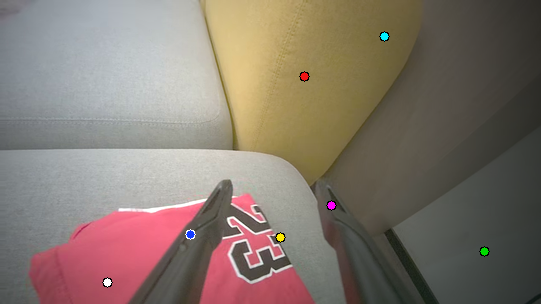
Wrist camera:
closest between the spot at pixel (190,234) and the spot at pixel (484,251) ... The spot at pixel (190,234)
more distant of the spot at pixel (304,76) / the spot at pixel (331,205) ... The spot at pixel (304,76)
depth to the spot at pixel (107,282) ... 154 millimetres
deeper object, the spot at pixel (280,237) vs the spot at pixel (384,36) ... The spot at pixel (384,36)
